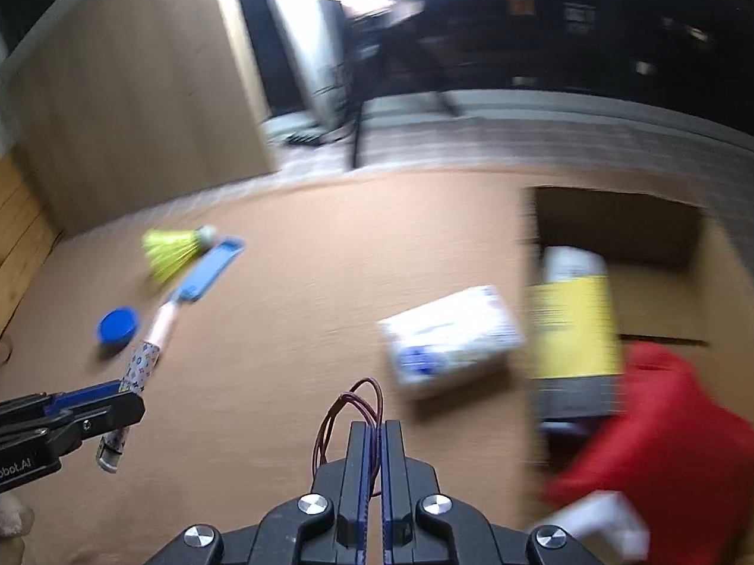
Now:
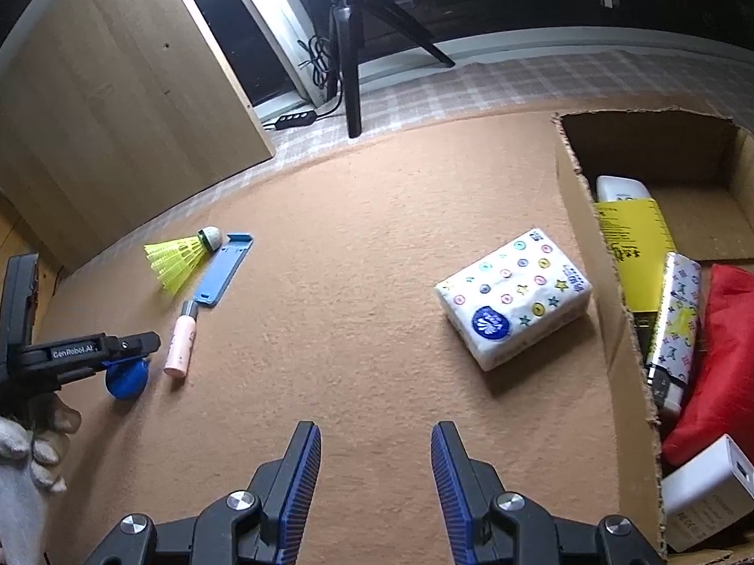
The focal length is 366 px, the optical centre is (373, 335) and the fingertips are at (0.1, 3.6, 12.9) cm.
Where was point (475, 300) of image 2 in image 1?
[416, 339]
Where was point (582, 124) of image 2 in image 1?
[552, 196]
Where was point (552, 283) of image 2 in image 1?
[488, 335]
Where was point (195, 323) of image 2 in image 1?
[177, 313]
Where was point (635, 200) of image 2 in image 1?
[586, 272]
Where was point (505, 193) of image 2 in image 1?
[473, 247]
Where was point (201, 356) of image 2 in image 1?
[177, 343]
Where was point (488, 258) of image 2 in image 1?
[437, 304]
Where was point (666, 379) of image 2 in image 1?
[567, 433]
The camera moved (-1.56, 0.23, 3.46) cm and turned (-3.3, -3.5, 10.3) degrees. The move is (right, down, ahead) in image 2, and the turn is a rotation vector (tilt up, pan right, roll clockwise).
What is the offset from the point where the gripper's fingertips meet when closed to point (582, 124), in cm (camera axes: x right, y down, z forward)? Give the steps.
In image 1: (552, 196)
Lens distortion: too large to triangulate
Estimated depth ≈ 18.3 cm
Right of the camera ≈ 13.8 cm
Down from the camera ≈ -13.9 cm
Offset = (right, down, depth) - fingertips = (13.8, -13.9, 18.3) - (0.1, 3.6, 12.9) = (13.7, -17.5, 5.4) cm
Between the fingers? no
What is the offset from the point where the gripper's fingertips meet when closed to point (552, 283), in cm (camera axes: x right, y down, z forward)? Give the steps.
In image 1: (488, 335)
Lens distortion: too large to triangulate
Estimated depth ≈ 17.7 cm
Right of the camera ≈ 9.5 cm
Down from the camera ≈ -2.8 cm
Offset = (right, down, depth) - fingertips = (9.5, -2.8, 17.7) - (0.1, 3.6, 12.9) = (9.4, -6.4, 4.8) cm
Between the fingers? no
